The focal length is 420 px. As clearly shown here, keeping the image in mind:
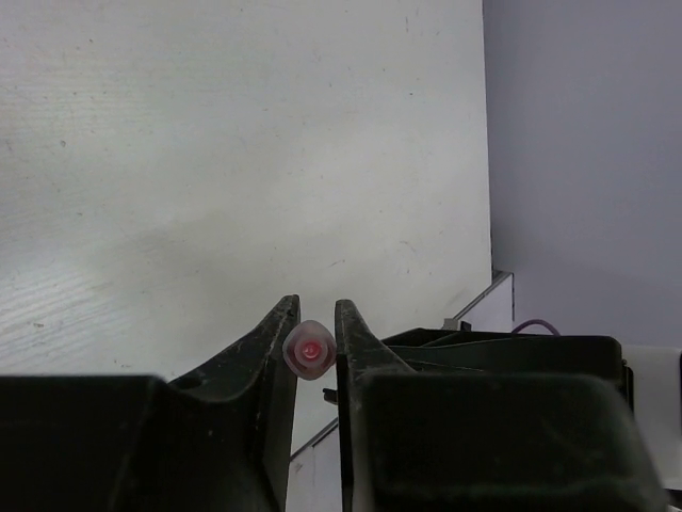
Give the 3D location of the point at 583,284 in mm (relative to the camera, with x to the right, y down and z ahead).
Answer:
(391, 38, 647)

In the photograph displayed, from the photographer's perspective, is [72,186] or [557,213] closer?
[72,186]

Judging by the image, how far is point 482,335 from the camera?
22.7 centimetres

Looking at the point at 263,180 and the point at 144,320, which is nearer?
the point at 144,320

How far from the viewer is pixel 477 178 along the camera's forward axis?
0.60 meters

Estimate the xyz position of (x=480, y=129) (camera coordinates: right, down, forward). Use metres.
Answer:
(0.207, -0.183, 0.586)

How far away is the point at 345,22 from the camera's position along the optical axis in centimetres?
36.9

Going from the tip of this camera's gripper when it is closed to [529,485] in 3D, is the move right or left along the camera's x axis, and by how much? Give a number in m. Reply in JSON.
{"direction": "right", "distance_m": 0.019}

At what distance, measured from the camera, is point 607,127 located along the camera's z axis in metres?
0.55

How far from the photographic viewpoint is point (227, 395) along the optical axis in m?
0.07

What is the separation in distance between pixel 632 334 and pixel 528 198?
0.26m

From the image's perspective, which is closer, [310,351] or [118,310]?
[310,351]

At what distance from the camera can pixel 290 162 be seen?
34.2cm

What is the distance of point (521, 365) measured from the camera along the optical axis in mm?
185

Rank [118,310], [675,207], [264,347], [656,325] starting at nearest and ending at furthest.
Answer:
[264,347]
[118,310]
[675,207]
[656,325]

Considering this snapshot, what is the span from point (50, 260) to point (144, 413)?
23.0cm

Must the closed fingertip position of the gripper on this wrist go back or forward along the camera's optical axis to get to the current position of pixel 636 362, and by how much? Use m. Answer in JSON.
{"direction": "forward", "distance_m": 0.031}

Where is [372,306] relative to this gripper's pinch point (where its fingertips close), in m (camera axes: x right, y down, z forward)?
(0.047, 0.033, 0.297)

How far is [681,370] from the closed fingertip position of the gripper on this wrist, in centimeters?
16.3

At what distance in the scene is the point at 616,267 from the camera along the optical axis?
607 mm

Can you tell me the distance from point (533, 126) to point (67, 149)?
0.60 m

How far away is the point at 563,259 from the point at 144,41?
2.092 feet

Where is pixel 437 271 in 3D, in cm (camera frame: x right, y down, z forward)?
(13.5, 1.5, 54.0)

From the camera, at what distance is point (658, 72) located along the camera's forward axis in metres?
0.50

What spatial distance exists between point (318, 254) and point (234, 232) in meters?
0.09

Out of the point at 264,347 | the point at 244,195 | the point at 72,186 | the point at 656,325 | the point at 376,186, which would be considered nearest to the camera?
the point at 264,347

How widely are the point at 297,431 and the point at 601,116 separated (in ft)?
1.81
